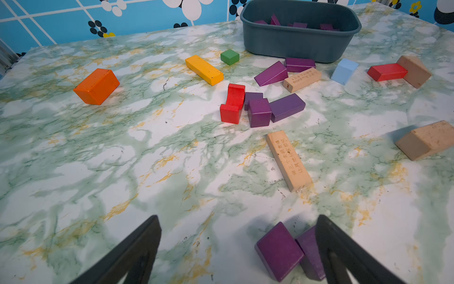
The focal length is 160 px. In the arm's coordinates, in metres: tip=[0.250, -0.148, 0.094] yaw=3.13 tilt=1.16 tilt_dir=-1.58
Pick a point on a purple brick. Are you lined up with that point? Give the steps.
Purple brick: pixel (278, 250)
Spot straight below the gripper: (234, 244)
Gap right in the picture ≈ 0.037 m
Gap up in the picture ≈ -0.007 m
Picture right, in the arm's axes = (cos(yaw), sin(yaw)) = (cos(3.13), sin(3.13)) = (-1.000, 0.012)
Picture up, in the arm's axes = (-sin(yaw), cos(yaw)) = (-0.012, -1.000)
Move = gap right × picture right + gap up × picture up = 0.037 × (-1.000, 0.012) + (-0.007) × (-0.012, -1.000) = (-0.037, 0.007) m
Target = tip + move = (0.250, -0.148) + (-0.037, 0.007) = (0.213, -0.141) m
Distance to move = √((-0.037)² + 0.007²) = 0.038 m
Lined up (within 0.02 m)? 0.038 ≥ 0.02, so no
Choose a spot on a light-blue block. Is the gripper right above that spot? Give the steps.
Light-blue block: pixel (346, 67)
Spot straight below the gripper: (234, 244)
Gap right in the picture ≈ 0.204 m
Gap up in the picture ≈ 0.252 m
Picture right, in the arm's axes = (cos(yaw), sin(yaw)) = (cos(3.13), sin(3.13)) = (-1.000, 0.012)
Picture up, in the arm's axes = (-sin(yaw), cos(yaw)) = (-0.012, -1.000)
Move = gap right × picture right + gap up × picture up = 0.204 × (-1.000, 0.012) + 0.252 × (-0.012, -1.000) = (-0.207, -0.250) m
Target = tip + move = (0.250, -0.148) + (-0.207, -0.250) = (0.043, -0.398) m
Distance to move = √((-0.207)² + (-0.250)²) = 0.325 m
Lined up (within 0.02 m)? 0.325 ≥ 0.02, so no
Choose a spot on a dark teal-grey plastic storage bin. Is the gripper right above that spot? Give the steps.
Dark teal-grey plastic storage bin: pixel (282, 40)
Spot straight below the gripper: (234, 244)
Gap right in the picture ≈ 0.099 m
Gap up in the picture ≈ 0.325 m
Picture right, in the arm's axes = (cos(yaw), sin(yaw)) = (cos(3.13), sin(3.13)) = (-1.000, 0.012)
Picture up, in the arm's axes = (-sin(yaw), cos(yaw)) = (-0.012, -1.000)
Move = gap right × picture right + gap up × picture up = 0.099 × (-1.000, 0.012) + 0.325 × (-0.012, -1.000) = (-0.103, -0.324) m
Target = tip + move = (0.250, -0.148) + (-0.103, -0.324) = (0.147, -0.472) m
Distance to move = √((-0.103)² + (-0.324)²) = 0.340 m
Lined up (within 0.02 m)? 0.340 ≥ 0.02, so no
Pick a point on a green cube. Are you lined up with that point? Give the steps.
Green cube: pixel (229, 56)
Spot straight below the gripper: (234, 244)
Gap right in the picture ≈ -0.012 m
Gap up in the picture ≈ 0.317 m
Picture right, in the arm's axes = (cos(yaw), sin(yaw)) = (cos(3.13), sin(3.13)) = (-1.000, 0.012)
Picture up, in the arm's axes = (-sin(yaw), cos(yaw)) = (-0.012, -1.000)
Move = gap right × picture right + gap up × picture up = -0.012 × (-1.000, 0.012) + 0.317 × (-0.012, -1.000) = (0.008, -0.317) m
Target = tip + move = (0.250, -0.148) + (0.008, -0.317) = (0.258, -0.465) m
Distance to move = √(0.008² + (-0.317)²) = 0.317 m
Lined up (within 0.02 m)? 0.317 ≥ 0.02, so no
